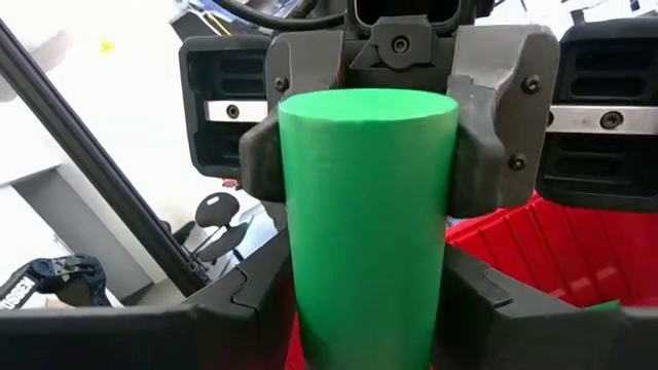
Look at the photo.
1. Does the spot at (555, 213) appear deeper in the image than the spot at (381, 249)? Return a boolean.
true
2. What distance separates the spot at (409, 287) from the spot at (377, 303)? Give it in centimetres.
0.7
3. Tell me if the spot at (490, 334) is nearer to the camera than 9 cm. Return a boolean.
true
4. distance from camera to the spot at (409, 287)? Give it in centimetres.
6.4
